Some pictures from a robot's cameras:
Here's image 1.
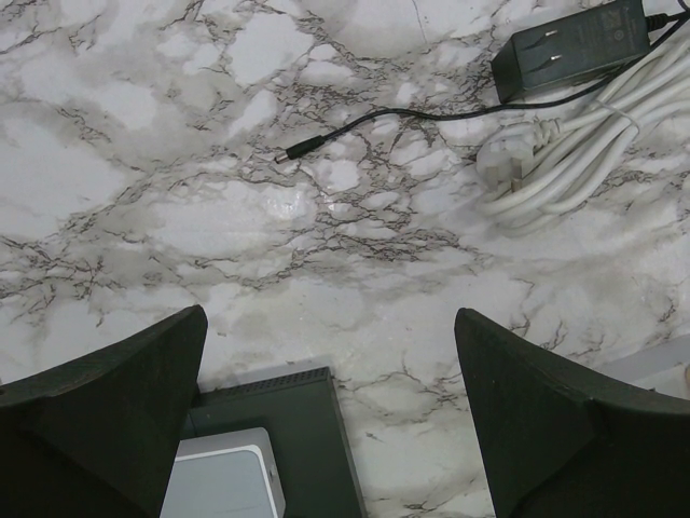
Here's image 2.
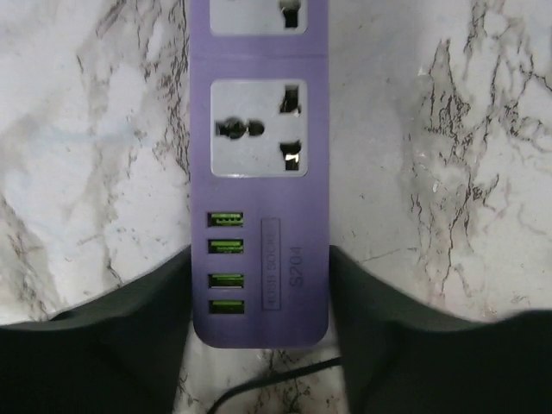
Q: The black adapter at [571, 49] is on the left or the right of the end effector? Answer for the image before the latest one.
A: Right
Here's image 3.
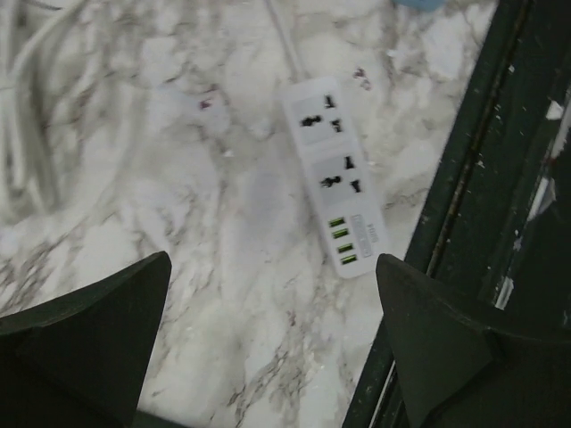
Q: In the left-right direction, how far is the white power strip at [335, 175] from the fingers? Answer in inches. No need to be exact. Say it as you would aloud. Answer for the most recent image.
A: Right two inches
